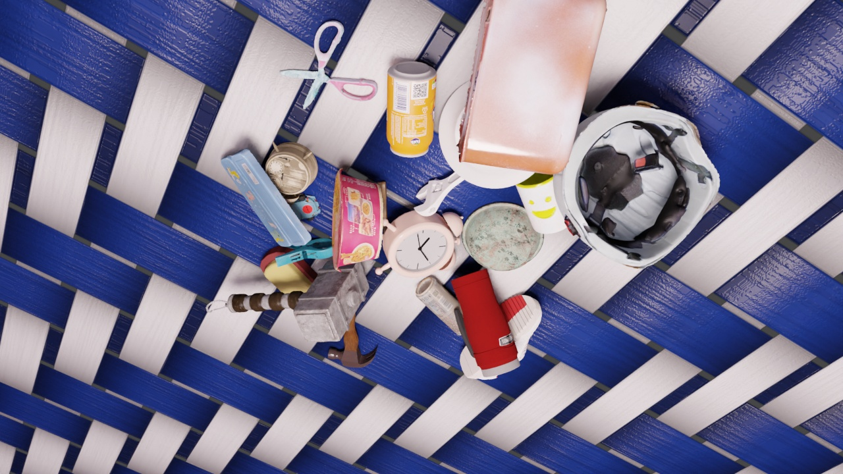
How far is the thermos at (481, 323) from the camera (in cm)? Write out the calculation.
Opposite edges: (466, 274), (501, 374)
Real span across the line of sight: about 20.9 cm
Span in pixels = sqrt((501 - 466)^2 + (374 - 274)^2) = 106 px
Focal length: about 600 px
Depth = focal length * real span / span in pixels = 600 * 20.9 / 106 = 118.3 cm
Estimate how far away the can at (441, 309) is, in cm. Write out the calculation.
Opposite edges: (415, 287), (461, 332)
Real span across the line of sight: about 13.3 cm
Span in pixels = sqrt((461 - 415)^2 + (332 - 287)^2) = 64 px
Depth = focal length * real span / span in pixels = 600 * 13.3 / 64 = 124.7 cm
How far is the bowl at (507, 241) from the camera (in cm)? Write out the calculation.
Opposite edges: (461, 236), (543, 236)
Real span across the line of sight: about 15.7 cm
Span in pixels = 543 - 461 = 82 px
Depth = focal length * real span / span in pixels = 600 * 15.7 / 82 = 114.9 cm
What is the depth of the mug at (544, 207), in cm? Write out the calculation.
Opposite edges: (534, 173), (551, 234)
Real span across the line of sight: about 11.0 cm
Span in pixels = sqrt((551 - 534)^2 + (234 - 173)^2) = 63 px
Depth = focal length * real span / span in pixels = 600 * 11.0 / 63 = 104.8 cm
